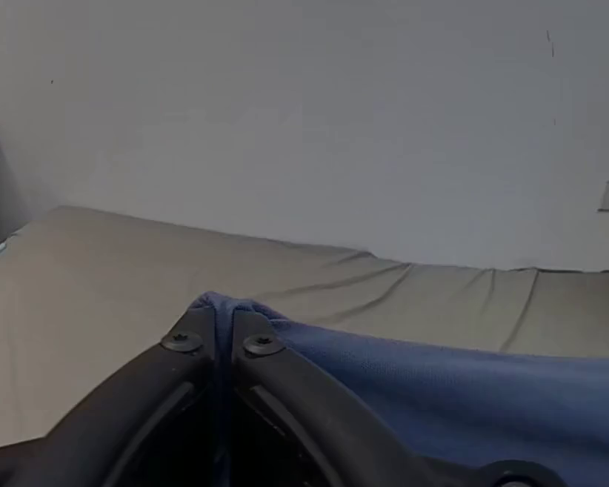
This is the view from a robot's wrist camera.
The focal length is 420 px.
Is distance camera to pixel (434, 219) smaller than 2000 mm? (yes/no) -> yes
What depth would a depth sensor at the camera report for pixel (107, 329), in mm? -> 779 mm
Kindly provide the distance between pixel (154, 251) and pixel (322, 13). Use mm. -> 729 mm
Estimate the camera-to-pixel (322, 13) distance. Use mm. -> 889 mm
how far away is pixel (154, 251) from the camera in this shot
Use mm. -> 1045 mm
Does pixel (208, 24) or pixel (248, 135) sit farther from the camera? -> pixel (248, 135)
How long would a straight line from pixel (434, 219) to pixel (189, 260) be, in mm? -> 656 mm
